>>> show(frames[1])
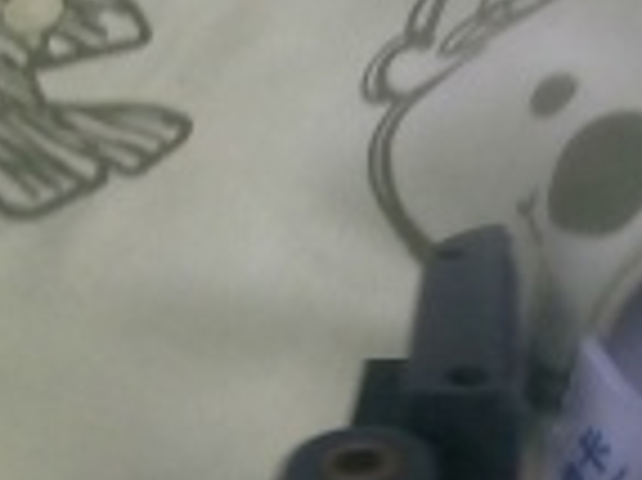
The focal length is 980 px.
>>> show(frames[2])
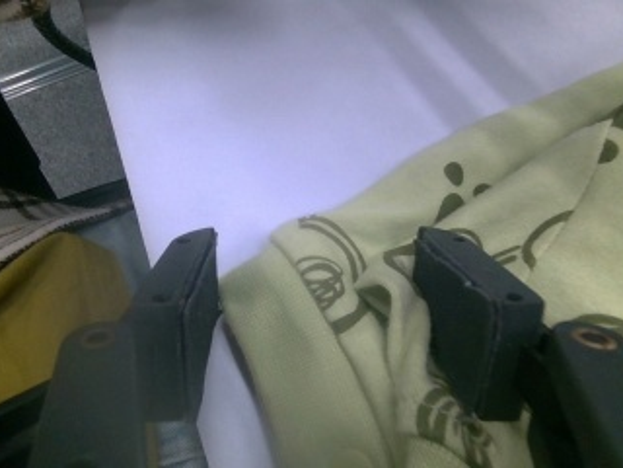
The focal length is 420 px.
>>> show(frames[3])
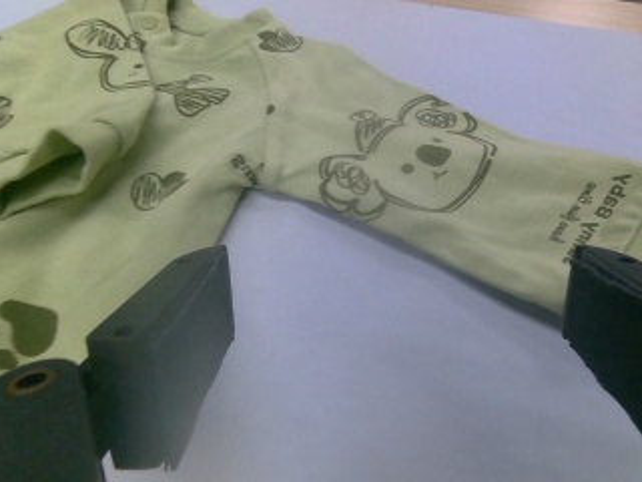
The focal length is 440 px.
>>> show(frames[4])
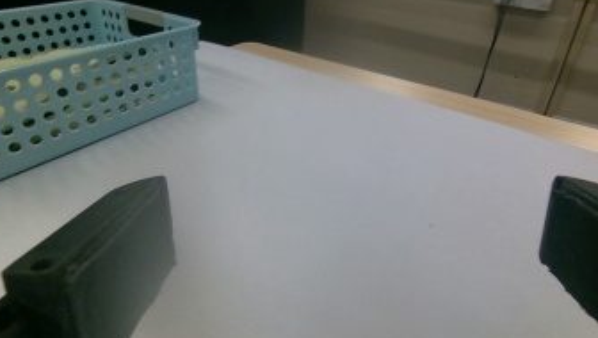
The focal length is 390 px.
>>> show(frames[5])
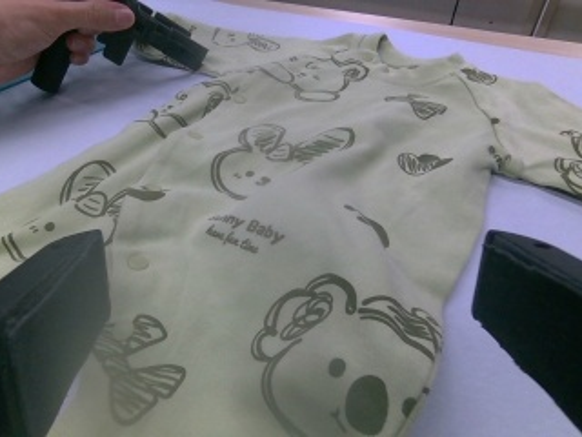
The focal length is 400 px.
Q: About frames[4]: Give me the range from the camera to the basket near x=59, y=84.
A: Estimated at 316 millimeters.
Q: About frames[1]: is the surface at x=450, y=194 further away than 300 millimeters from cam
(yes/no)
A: no
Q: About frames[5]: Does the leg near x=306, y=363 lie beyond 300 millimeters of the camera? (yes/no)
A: no
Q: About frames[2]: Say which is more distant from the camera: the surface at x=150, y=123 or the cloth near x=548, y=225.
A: That's the surface at x=150, y=123.
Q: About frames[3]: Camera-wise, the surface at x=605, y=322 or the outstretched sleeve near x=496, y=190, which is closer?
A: Closer: the surface at x=605, y=322
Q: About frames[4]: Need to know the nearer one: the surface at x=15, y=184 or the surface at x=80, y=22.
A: The surface at x=15, y=184 is closer to the camera.
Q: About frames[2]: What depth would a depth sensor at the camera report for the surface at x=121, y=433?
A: The camera is 47 millimeters from the surface at x=121, y=433.
